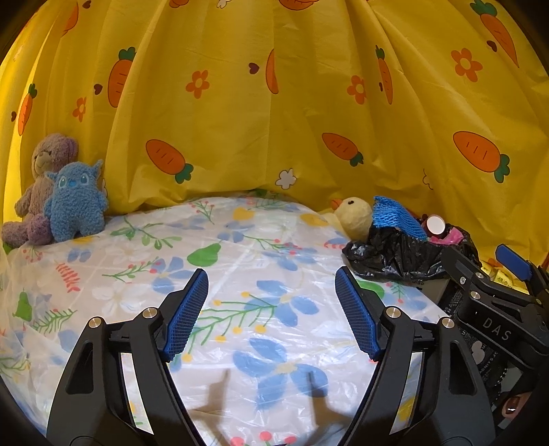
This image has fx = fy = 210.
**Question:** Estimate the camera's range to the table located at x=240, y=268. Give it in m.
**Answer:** 0.356 m.

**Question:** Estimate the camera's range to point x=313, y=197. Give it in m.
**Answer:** 0.699 m.

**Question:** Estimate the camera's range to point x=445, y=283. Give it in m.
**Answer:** 0.295 m.

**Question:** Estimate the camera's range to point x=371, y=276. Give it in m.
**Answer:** 0.333 m.

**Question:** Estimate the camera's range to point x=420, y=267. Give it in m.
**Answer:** 0.297 m.

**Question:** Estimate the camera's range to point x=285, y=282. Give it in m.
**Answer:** 0.329 m.

